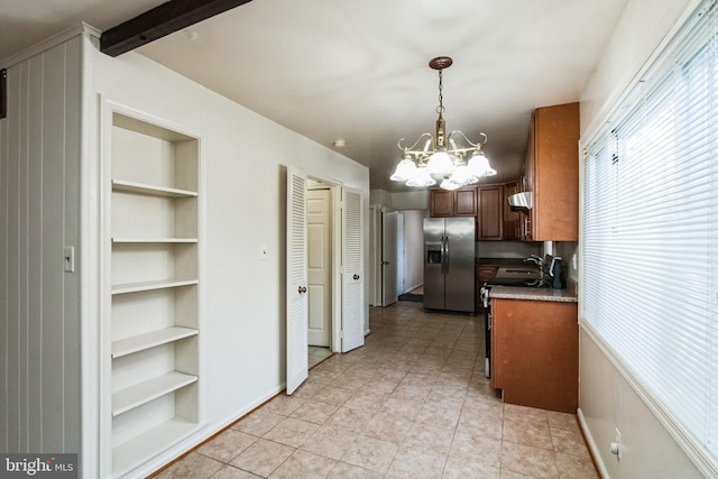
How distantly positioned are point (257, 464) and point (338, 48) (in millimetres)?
2461

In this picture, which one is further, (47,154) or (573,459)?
(573,459)

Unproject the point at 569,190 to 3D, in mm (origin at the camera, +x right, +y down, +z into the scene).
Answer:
(1591, -373, 2617)

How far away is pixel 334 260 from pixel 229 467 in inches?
94.6

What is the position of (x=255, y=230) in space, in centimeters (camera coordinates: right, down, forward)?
(-84, -7, 280)

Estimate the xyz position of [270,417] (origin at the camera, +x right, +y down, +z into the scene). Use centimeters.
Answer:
(-68, 137, 265)

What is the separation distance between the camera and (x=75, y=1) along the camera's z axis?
1514mm

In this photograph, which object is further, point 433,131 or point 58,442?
point 433,131

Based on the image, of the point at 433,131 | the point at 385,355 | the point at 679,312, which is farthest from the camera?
the point at 385,355

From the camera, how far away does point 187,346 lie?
2.26 metres

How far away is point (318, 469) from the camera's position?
2.04 metres

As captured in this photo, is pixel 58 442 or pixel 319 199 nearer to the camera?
pixel 58 442

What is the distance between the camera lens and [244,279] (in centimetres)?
268

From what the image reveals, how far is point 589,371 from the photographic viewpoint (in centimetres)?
227

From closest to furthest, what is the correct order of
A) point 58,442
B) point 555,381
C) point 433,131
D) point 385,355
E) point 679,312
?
point 679,312 < point 58,442 < point 555,381 < point 433,131 < point 385,355

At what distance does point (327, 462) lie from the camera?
2.10 m

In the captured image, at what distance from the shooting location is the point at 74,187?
169 cm

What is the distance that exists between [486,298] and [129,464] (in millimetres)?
2958

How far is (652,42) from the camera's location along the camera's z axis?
1277 millimetres

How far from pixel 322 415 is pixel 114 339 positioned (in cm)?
153

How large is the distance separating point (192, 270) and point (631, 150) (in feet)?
8.17

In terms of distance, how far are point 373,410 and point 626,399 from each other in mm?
1751

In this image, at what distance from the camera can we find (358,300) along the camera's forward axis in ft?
14.5
